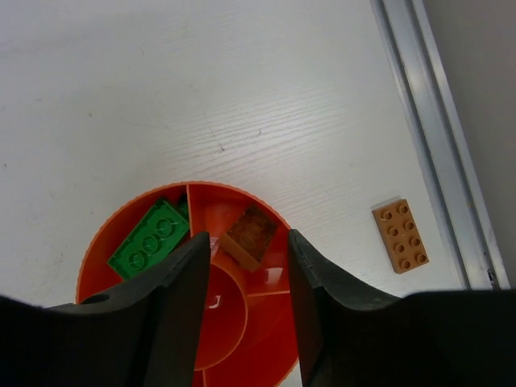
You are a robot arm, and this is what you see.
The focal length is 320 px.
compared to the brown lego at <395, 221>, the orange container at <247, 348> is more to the left in this shot.
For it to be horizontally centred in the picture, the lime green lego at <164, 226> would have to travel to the right.
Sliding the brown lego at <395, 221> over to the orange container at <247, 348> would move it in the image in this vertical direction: down.
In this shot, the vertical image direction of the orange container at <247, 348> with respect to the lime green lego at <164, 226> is down.
